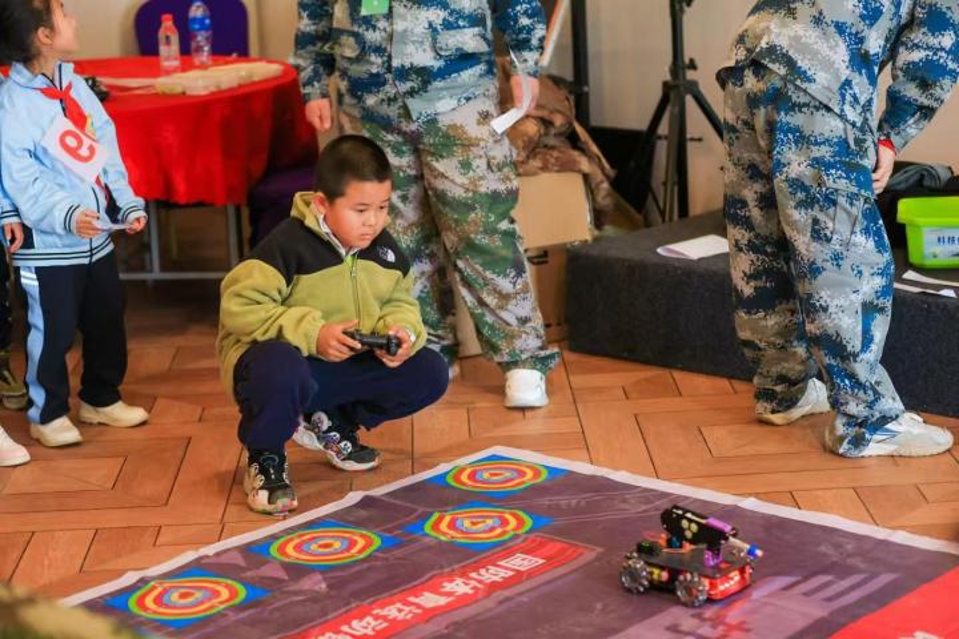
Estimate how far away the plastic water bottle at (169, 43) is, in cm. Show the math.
Opposite edges: (165, 13), (171, 73)
Real size ~ 19.3 cm
Size in pixels = sqrt((171 - 165)**2 + (73 - 13)**2) = 60 px
Focal length ~ 2290 px
Distance = focal length * real size / size in pixels = 2290 * 19.3 / 60 = 736.6 cm
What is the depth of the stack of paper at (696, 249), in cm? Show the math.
Opposite edges: (660, 255), (727, 240)
Real size ~ 17.6 cm
Size in pixels = sqrt((727 - 660)**2 + (255 - 240)**2) = 69 px
Distance = focal length * real size / size in pixels = 2290 * 17.6 / 69 = 584.1 cm
